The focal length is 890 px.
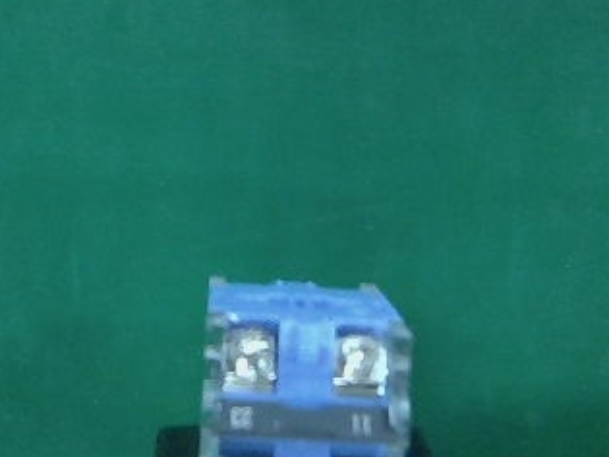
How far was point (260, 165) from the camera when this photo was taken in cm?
17.7

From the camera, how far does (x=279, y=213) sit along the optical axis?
18.0 centimetres

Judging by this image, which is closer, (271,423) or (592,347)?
(271,423)

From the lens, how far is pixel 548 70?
0.18 m

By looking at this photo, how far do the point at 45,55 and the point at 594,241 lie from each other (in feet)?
0.38

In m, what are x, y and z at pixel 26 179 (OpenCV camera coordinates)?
(-0.054, -0.010, 0.171)

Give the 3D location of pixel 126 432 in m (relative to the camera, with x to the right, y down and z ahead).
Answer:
(-0.037, 0.042, 0.186)

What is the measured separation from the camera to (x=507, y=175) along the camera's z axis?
0.606 ft

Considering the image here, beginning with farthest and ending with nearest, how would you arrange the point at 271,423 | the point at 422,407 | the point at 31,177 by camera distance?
the point at 422,407, the point at 31,177, the point at 271,423

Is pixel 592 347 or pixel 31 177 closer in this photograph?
pixel 31 177

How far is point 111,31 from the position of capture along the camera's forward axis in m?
0.17

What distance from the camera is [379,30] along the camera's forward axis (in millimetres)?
174

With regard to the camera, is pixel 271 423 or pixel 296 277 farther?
pixel 296 277

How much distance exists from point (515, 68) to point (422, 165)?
0.087 ft

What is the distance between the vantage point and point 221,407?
0.444ft

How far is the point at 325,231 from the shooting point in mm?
182

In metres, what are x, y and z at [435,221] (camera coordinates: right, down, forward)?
(0.027, -0.002, 0.185)

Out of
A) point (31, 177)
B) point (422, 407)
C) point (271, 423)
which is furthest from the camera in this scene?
point (422, 407)

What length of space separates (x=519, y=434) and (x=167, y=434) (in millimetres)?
81

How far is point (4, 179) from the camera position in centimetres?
17.0

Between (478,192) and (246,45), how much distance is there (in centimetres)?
5.6

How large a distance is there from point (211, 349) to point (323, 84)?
6.2cm
